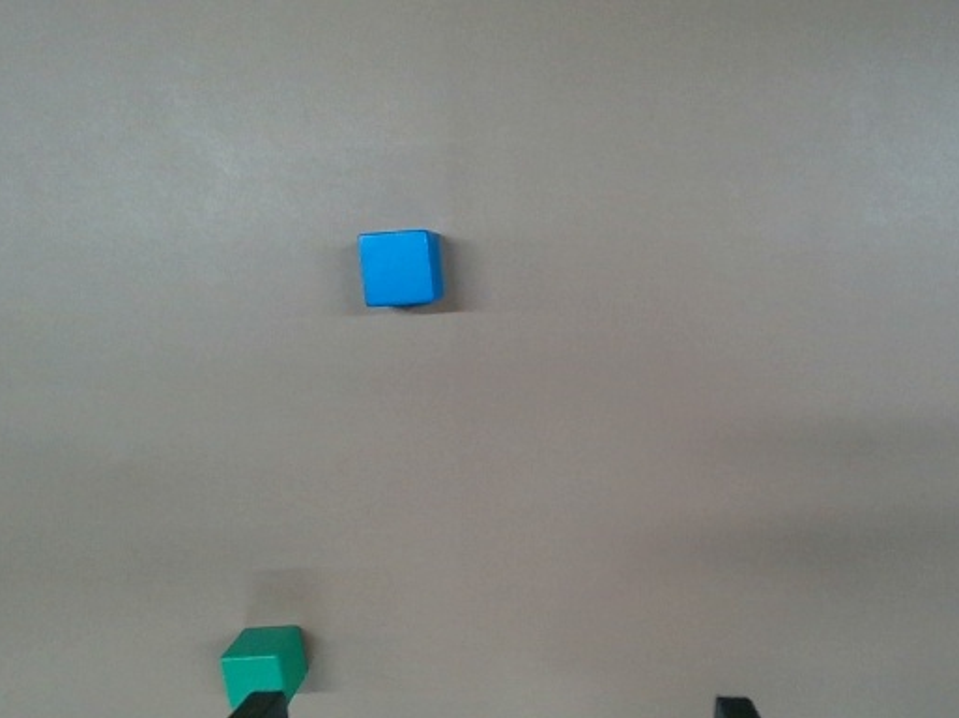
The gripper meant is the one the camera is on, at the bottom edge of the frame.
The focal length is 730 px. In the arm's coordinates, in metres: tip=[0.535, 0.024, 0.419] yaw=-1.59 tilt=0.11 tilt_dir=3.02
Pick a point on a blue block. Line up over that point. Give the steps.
Blue block: at (399, 260)
Where the gripper would land: (542, 410)
Error right in the image: about -0.096 m
Error up in the image: about 0.114 m
Image right, in the arm's axes = (cos(yaw), sin(yaw)) = (cos(-1.59), sin(-1.59)) = (-0.019, -1.000)
Image up, in the arm's axes = (-sin(yaw), cos(yaw)) = (1.000, -0.019)
Move = error right * image right + error up * image up = -0.096 * (-0.019, -1.000) + 0.114 * (1.000, -0.019) = (0.116, 0.094) m
New position = tip + move = (0.535, 0.024) + (0.116, 0.094) = (0.651, 0.118) m
Distance to move = sqrt(0.116^2 + 0.094^2) = 0.149 m
Lined up before the move (within 0.02 m)? 0.149 >= 0.02, so no
